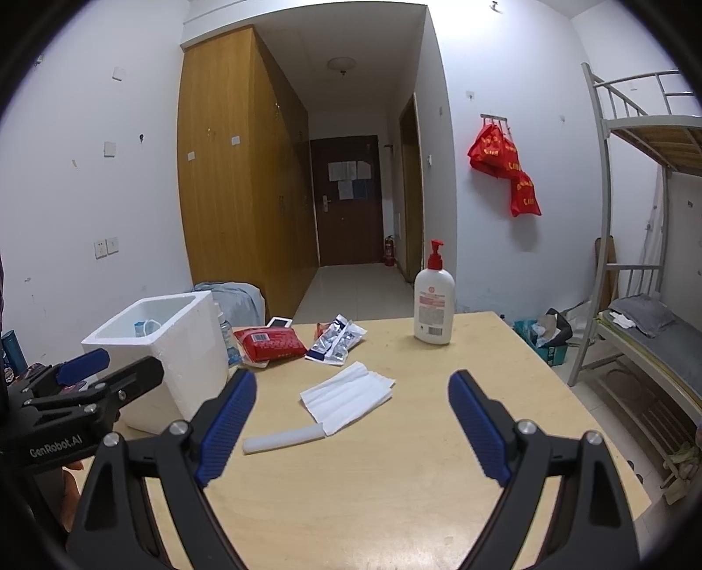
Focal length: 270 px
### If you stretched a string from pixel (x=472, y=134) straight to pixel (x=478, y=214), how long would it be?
Approx. 0.52 m.

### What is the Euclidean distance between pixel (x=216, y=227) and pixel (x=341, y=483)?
Approx. 1.81 m.

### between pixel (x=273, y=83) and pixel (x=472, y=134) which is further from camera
Pixel (x=273, y=83).

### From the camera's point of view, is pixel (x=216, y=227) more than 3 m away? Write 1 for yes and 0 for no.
0

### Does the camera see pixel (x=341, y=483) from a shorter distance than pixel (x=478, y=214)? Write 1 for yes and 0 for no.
1

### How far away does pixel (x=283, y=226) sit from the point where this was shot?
Approx. 2.31 m.

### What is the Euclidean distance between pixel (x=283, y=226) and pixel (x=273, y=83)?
Approx. 1.40 m.

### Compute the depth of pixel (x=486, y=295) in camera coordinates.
Approx. 1.66 m.

